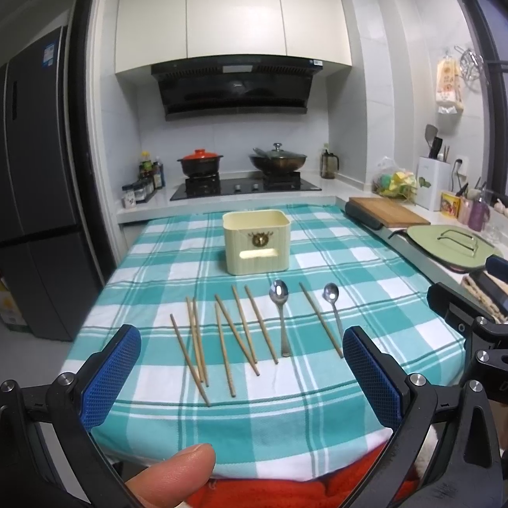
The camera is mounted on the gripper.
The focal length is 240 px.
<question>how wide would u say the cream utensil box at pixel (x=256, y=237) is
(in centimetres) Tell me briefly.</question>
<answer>Around 15.4cm, I'd say.</answer>
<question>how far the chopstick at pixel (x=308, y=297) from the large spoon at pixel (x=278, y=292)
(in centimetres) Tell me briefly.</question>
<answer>Close to 7.0cm.</answer>
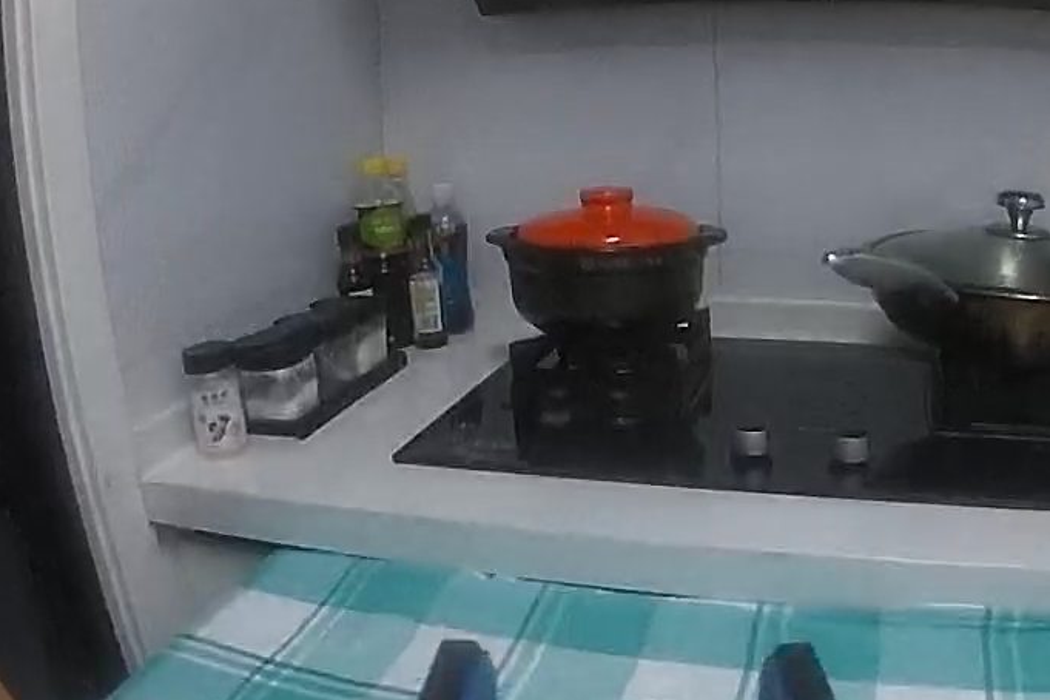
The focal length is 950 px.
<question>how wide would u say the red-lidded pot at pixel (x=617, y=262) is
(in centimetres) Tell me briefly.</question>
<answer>Around 20.1cm, I'd say.</answer>
